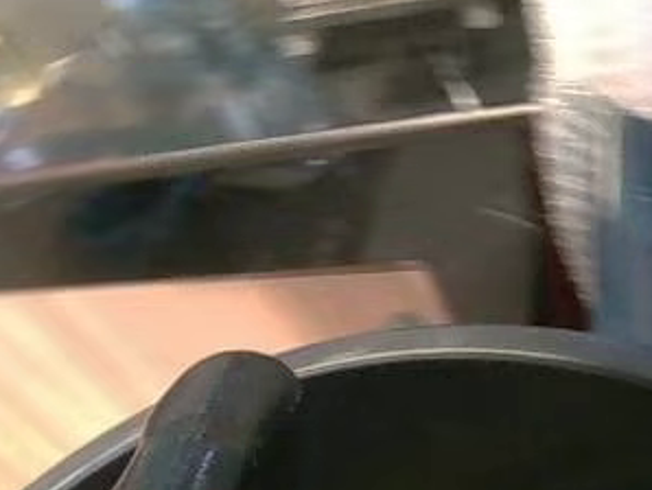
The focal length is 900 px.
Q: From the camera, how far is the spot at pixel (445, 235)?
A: 440 millimetres
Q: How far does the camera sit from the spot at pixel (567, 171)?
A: 341 millimetres
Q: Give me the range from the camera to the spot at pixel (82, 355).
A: 689 millimetres
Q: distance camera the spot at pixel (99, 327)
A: 648 millimetres
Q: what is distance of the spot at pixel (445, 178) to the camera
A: 415 millimetres
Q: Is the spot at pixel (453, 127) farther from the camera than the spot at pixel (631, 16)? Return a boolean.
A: true
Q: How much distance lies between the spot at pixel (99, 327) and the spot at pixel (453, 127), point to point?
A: 348 millimetres
